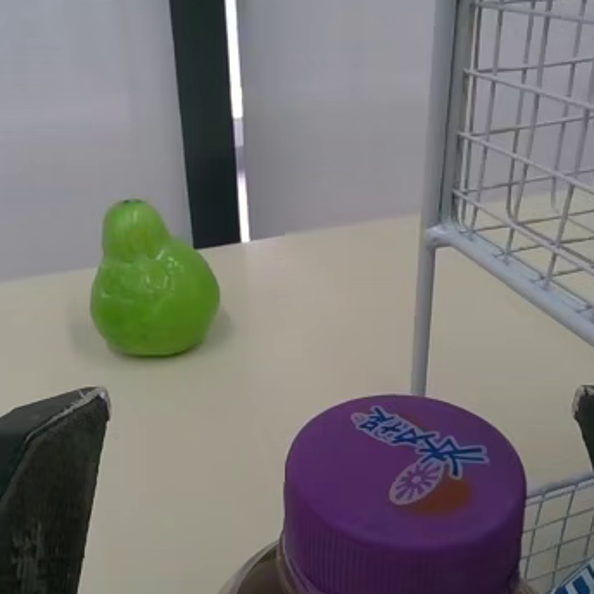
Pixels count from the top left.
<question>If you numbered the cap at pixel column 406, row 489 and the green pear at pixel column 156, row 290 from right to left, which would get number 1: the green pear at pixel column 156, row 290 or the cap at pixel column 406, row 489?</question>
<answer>the cap</answer>
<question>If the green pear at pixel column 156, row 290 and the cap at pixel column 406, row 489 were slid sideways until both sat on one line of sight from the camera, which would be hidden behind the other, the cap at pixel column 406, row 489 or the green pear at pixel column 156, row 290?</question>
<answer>the green pear</answer>
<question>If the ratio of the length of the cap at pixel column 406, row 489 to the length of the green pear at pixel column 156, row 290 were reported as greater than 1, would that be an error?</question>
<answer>yes</answer>
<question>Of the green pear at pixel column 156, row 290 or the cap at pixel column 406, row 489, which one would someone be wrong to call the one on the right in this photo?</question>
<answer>the green pear</answer>
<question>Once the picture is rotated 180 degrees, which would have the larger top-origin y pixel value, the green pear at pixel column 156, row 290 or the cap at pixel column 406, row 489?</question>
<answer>the green pear</answer>
